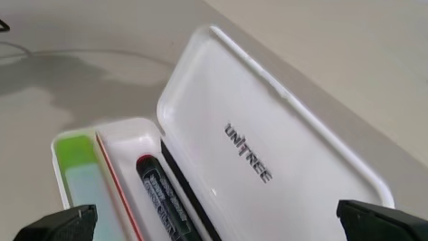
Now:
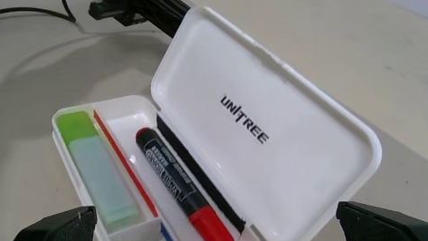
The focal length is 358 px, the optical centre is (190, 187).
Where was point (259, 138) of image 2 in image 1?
[262, 176]
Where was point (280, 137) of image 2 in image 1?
[285, 177]
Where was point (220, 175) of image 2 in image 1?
[221, 210]
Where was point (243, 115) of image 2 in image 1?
[247, 149]
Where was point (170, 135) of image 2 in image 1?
[173, 163]
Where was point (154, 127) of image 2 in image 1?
[157, 152]
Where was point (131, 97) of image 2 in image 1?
[136, 119]
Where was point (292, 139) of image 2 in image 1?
[297, 181]
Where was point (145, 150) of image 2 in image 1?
[143, 180]
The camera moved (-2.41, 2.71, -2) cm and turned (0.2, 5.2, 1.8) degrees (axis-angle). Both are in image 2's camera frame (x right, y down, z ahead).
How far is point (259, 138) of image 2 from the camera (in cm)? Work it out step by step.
Match in image 1: (262, 176)
Lens distortion: small
Without the rotation = (262, 176) rotated by (-0.2, -5.2, -1.8) degrees = (228, 176)
Parallax in y = 176 - 138 = 38 px
Pixels from centre = 176 - 187 = -11 px
Depth = (focal length · move down - pixels from centre · move ahead) / parallax = (358 · 2.71 - (-11) · (-2)) / 38 = (970.18 - 22) / 38 = 948.18 / 38 = 25.0 cm
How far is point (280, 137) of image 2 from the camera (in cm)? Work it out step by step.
Match in image 1: (285, 177)
Lens distortion: small
Without the rotation = (285, 177) rotated by (-0.2, -5.2, -1.8) degrees = (251, 176)
Parallax in y = 176 - 137 = 39 px
Pixels from centre = 176 - 187 = -11 px
Depth = (focal length · move down - pixels from centre · move ahead) / parallax = (358 · 2.71 - (-11) · (-2)) / 39 = (970.18 - 22) / 39 = 948.18 / 39 = 24.3 cm
